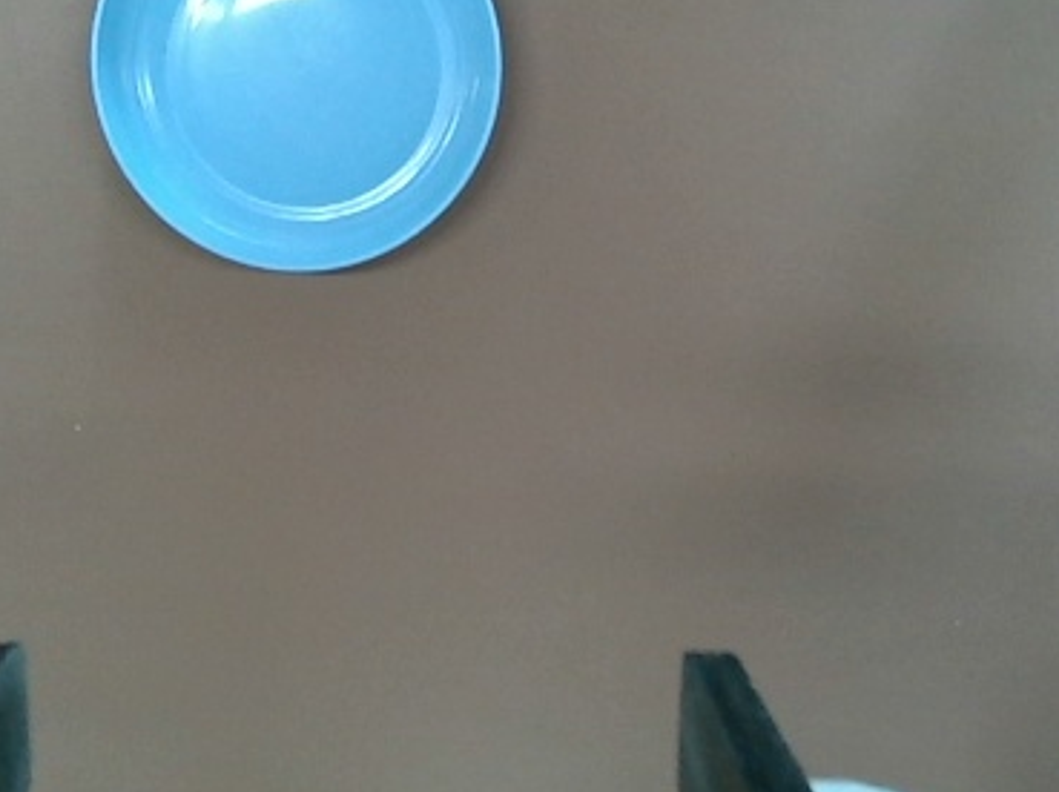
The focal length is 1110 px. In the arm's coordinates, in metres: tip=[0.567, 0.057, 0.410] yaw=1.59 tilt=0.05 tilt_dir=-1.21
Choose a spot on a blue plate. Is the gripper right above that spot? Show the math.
Blue plate: pixel (294, 27)
Spot straight below the gripper: (448, 282)
Gap right in the image ≈ -0.075 m
Gap up in the image ≈ 0.130 m
Image right, in the arm's axes = (cos(yaw), sin(yaw)) = (cos(1.59), sin(1.59)) = (-0.019, 1.000)
Image up, in the arm's axes = (-sin(yaw), cos(yaw)) = (-1.000, -0.019)
Move = gap right * image right + gap up * image up = -0.075 * (-0.019, 1.000) + 0.130 * (-1.000, -0.019) = (-0.129, -0.077) m
Target = tip + move = (0.567, 0.057) + (-0.129, -0.077) = (0.438, -0.020) m
Length of the move = sqrt((-0.129)^2 + (-0.077)^2) = 0.150 m
Lined up (within 0.02 m)? 0.150 >= 0.02, so no
